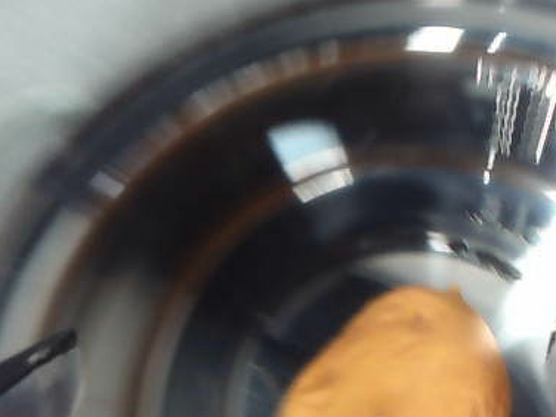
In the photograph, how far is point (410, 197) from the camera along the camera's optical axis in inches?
9.84

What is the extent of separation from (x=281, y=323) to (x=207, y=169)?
0.07 meters

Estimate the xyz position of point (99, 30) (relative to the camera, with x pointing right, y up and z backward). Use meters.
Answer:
(-0.104, 0.104, -0.400)

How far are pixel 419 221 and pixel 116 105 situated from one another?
11.9 centimetres

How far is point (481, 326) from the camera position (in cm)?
19.6

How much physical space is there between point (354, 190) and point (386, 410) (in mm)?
96

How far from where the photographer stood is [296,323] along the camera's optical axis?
260 mm

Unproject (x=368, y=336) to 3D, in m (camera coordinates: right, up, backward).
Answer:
(0.026, -0.037, -0.191)

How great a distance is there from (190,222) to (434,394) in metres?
0.11

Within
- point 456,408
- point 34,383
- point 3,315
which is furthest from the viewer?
point 3,315

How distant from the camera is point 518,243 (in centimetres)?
24.1

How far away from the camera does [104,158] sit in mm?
214

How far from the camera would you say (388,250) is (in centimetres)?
26.2

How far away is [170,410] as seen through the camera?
24.6cm

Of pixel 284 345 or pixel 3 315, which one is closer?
pixel 3 315

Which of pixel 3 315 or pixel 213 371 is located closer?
pixel 3 315

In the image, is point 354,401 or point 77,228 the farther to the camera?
point 77,228

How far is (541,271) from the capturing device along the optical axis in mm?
237

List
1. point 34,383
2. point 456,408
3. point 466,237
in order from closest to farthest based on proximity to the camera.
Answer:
point 34,383
point 456,408
point 466,237

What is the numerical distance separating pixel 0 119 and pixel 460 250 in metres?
0.27

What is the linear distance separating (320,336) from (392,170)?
69 mm

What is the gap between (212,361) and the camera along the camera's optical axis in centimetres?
25.6

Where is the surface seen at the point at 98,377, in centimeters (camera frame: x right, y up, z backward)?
(-6.1, -5.8, -23.1)
